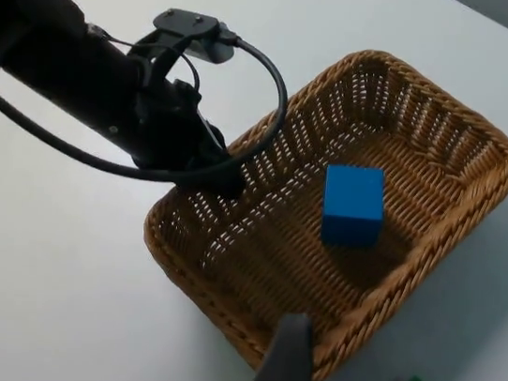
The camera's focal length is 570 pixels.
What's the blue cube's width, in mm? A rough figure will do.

around 50 millimetres

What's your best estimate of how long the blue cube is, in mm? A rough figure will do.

around 73 millimetres

